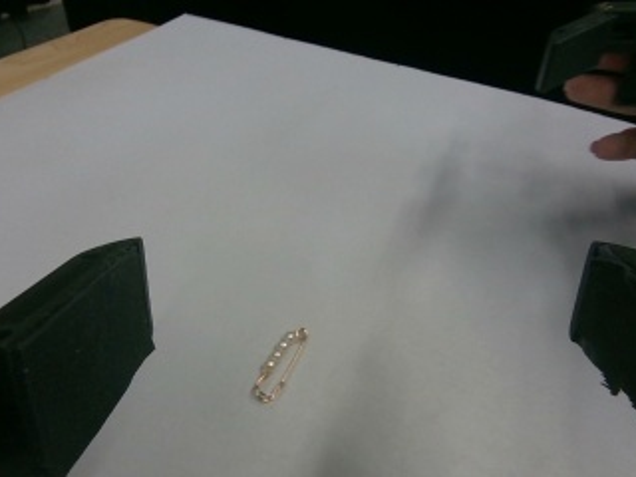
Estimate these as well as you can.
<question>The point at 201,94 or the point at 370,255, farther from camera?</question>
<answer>the point at 201,94</answer>
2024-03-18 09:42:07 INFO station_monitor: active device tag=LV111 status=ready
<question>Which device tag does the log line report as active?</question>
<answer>The log line reports the active device tag as LV111.</answer>
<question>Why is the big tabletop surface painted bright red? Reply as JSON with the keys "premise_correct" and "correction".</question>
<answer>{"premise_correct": false, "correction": "The big tabletop surface is white or pale grey, not bright red."}</answer>
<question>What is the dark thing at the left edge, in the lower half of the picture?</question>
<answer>It looks like one of the gripper's dark jaws.</answer>
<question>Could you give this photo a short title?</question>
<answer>Beaded safety pin between gripper jaws</answer>
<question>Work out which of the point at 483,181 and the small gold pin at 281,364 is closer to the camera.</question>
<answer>the small gold pin at 281,364</answer>
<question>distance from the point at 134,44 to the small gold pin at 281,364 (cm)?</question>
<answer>36.7 centimeters</answer>
